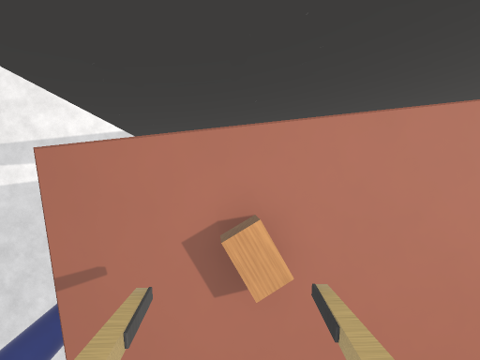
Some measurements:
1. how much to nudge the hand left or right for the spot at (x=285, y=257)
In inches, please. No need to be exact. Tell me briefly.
It comes to 2 inches right.
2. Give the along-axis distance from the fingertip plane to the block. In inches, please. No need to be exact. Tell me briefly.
3 inches ahead.
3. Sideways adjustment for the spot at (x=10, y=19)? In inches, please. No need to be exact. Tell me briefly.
5 inches left or so.
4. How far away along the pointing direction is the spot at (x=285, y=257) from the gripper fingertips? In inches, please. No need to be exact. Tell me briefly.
4 inches ahead.
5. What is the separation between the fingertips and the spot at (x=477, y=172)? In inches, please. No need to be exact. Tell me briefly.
About 11 inches.
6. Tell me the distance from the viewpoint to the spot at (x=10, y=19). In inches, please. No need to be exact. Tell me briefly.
Around 5 inches.
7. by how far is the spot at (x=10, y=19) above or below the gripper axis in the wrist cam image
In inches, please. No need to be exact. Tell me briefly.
A correction of 5 inches up.
